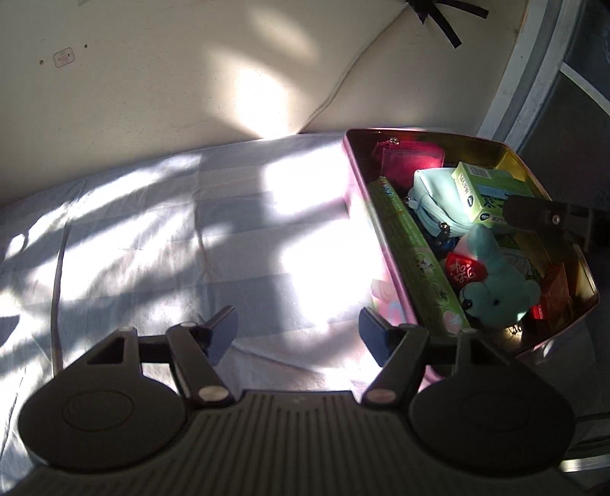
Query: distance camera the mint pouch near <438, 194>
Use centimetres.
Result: 29.5cm
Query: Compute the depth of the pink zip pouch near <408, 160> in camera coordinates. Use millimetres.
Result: 323mm
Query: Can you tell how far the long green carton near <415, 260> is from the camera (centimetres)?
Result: 25.9cm
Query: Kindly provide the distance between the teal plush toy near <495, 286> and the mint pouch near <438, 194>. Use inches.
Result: 5.0in
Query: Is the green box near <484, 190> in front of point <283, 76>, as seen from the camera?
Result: Yes
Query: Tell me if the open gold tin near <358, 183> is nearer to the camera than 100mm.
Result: No
